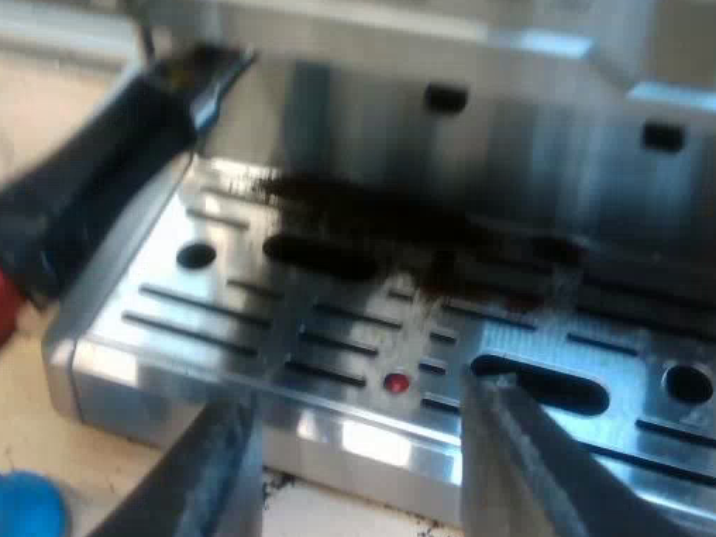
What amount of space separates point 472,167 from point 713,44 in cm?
20.7

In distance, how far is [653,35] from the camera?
0.590ft

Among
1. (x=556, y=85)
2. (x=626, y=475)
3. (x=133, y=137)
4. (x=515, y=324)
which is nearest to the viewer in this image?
(x=556, y=85)

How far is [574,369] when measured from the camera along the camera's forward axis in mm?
352

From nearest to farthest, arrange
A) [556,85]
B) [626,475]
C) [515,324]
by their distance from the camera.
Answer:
[556,85] < [626,475] < [515,324]

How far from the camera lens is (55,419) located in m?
0.42

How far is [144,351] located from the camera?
0.37 meters

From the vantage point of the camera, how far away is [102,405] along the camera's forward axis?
1.268 ft

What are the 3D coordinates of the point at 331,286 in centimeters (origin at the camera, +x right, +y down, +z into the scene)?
(-1.2, 0.8, 38.8)

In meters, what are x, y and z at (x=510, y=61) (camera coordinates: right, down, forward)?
(0.035, -0.047, 0.197)

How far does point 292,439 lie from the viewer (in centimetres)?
34.9

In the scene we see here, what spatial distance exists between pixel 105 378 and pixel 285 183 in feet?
0.42

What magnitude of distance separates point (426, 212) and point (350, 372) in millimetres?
93

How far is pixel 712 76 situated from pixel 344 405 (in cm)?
20.9

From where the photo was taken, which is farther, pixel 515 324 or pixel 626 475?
pixel 515 324

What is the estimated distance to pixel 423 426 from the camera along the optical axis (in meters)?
0.34

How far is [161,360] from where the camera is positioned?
0.37 meters

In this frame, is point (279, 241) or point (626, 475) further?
point (279, 241)

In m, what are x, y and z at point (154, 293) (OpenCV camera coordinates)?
(-0.093, 0.012, 0.391)

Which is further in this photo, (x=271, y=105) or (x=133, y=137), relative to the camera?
(x=271, y=105)

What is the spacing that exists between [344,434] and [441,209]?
0.12m

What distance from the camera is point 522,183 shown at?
38.0 cm

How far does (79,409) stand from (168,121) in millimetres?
193
